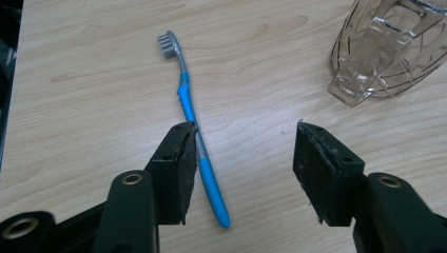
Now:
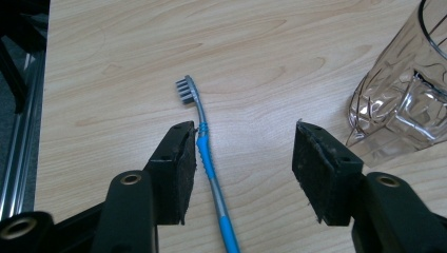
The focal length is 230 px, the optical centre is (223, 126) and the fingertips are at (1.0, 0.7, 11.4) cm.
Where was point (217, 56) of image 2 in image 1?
[200, 15]
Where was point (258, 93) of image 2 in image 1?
[241, 48]
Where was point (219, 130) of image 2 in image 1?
[202, 81]
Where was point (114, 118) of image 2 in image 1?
[92, 73]
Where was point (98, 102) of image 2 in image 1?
[76, 59]
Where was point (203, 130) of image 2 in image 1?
[184, 79]
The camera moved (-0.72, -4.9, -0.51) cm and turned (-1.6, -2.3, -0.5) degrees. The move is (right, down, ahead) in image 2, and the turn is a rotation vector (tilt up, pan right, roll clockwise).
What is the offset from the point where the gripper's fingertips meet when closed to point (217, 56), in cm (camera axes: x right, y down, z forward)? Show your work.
Match in image 1: (200, 15)
Lens distortion: small
Without the rotation = (200, 15) rotated by (1.6, 2.3, 0.5) degrees = (210, 7)
Shift in y = 7 - 56 = -49 px
Pixels from centre = 7 - 126 = -119 px
Depth = (focal length * move down - pixels from centre * move ahead) / shift = (230 * (-4.9) - (-119) * (-0.51)) / (-49) = (-1127 - 60.69) / (-49) = -1187.69 / (-49) = 24.2 cm
Right of the camera = (x - centre x) * depth / focal length = (217 - 223) * 24.2 / 230 = -0.6 cm
Down from the camera = (y - centre y) * depth / focal length = (56 - 126) * 24.2 / 230 = -7.4 cm
Offset = (right, down, depth) - fingertips = (-0.6, -7.4, 24.2) - (1.0, 0.7, 11.4) = (-1.6, -8.1, 12.8) cm
Between the fingers? no
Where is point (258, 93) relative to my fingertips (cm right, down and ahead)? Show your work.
Match in image 1: (241, 48)
Lens distortion: small
Without the rotation = (241, 48) rotated by (1.6, 2.3, 0.5) degrees = (251, 41)
Shift in y = 41 - 93 = -52 px
Pixels from centre = 41 - 126 = -85 px
Depth = (focal length * move down - pixels from centre * move ahead) / shift = (230 * (-4.9) - (-85) * (-0.51)) / (-52) = (-1127 - 43.35) / (-52) = -1170.35 / (-52) = 22.5 cm
Right of the camera = (x - centre x) * depth / focal length = (258 - 223) * 22.5 / 230 = 3.4 cm
Down from the camera = (y - centre y) * depth / focal length = (93 - 126) * 22.5 / 230 = -3.2 cm
Offset = (right, down, depth) - fingertips = (3.4, -3.2, 22.5) - (1.0, 0.7, 11.4) = (2.4, -3.9, 11.1) cm
Between the fingers? no
